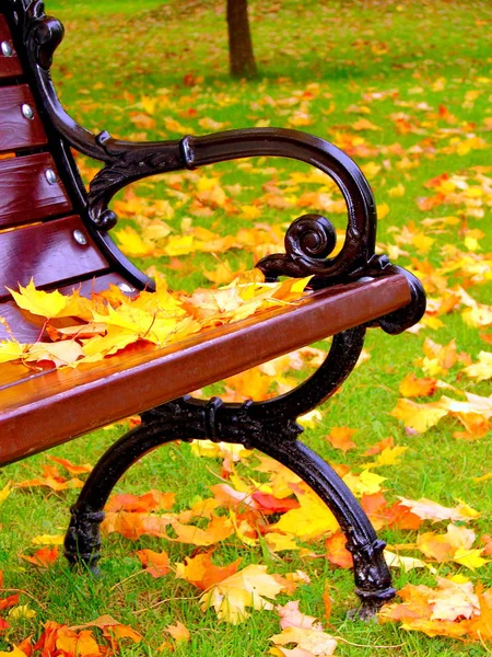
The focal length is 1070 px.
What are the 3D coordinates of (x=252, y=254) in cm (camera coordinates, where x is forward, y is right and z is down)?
(420, 2, -29)

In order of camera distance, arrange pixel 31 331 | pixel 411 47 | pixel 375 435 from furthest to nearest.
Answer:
pixel 411 47 > pixel 375 435 > pixel 31 331

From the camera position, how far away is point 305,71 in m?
9.85

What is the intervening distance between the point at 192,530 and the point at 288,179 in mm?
3595

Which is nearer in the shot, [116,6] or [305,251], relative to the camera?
[305,251]

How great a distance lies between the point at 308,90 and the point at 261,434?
668 centimetres

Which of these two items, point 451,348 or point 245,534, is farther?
point 451,348

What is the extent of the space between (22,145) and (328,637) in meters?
1.14

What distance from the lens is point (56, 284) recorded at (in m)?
2.10

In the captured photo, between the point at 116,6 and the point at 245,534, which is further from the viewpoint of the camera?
the point at 116,6

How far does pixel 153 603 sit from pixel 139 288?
626 millimetres

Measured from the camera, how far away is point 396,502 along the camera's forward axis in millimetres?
2324

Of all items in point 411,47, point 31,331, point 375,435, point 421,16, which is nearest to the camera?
point 31,331

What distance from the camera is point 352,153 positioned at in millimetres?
5973

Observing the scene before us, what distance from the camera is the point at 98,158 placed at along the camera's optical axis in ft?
6.84

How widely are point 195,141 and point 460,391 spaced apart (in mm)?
1311

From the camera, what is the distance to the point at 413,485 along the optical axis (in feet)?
8.07

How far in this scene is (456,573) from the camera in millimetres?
2102

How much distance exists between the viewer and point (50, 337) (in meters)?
1.76

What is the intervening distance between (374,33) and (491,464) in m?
10.7

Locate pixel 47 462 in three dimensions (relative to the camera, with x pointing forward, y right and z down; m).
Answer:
(2.65, -0.49, 0.33)

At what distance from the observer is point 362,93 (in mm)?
8203

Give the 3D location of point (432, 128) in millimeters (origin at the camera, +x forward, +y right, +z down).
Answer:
(6770, 1175, -1258)
